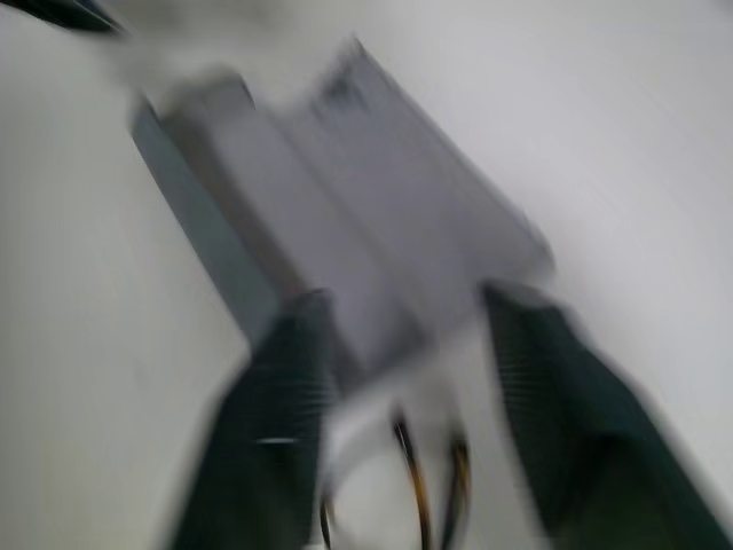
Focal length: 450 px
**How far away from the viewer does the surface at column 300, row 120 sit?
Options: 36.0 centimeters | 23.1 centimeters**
23.1 centimeters

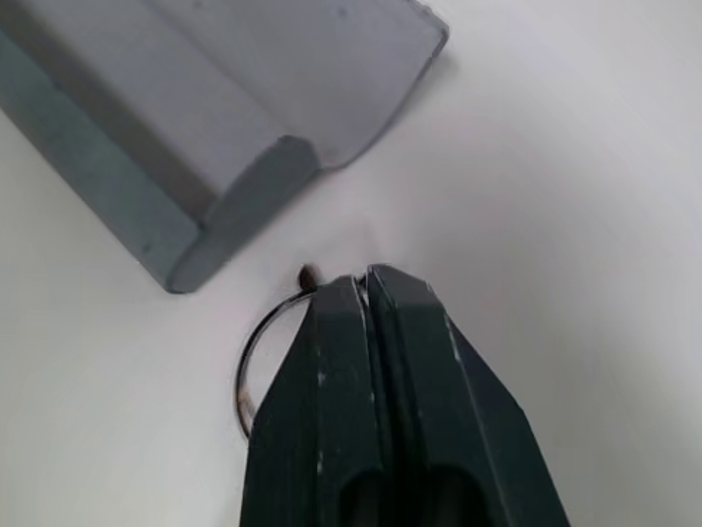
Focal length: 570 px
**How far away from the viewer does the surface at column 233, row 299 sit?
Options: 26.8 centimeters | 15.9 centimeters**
15.9 centimeters

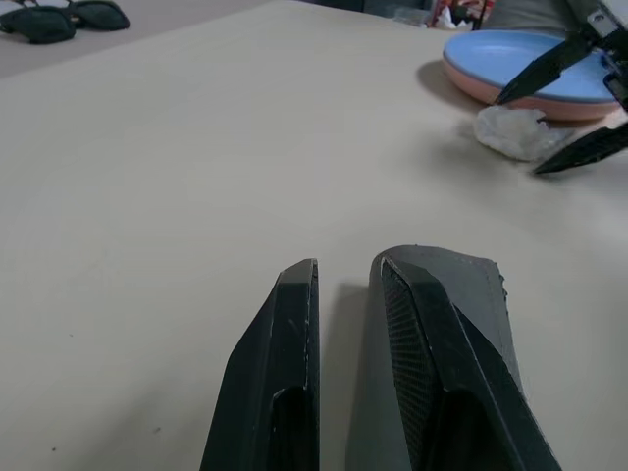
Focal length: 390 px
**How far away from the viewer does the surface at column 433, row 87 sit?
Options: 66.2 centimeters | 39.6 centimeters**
39.6 centimeters

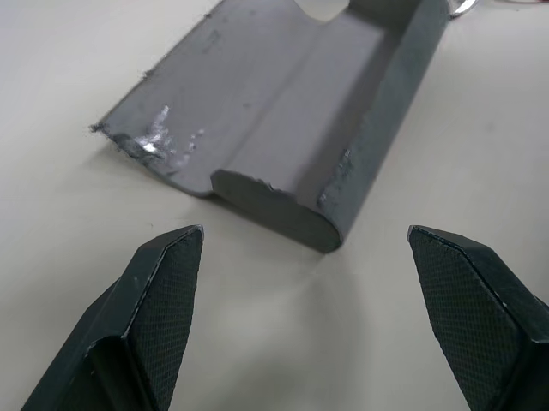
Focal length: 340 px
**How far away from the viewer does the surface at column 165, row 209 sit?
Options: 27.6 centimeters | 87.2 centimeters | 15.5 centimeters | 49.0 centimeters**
15.5 centimeters

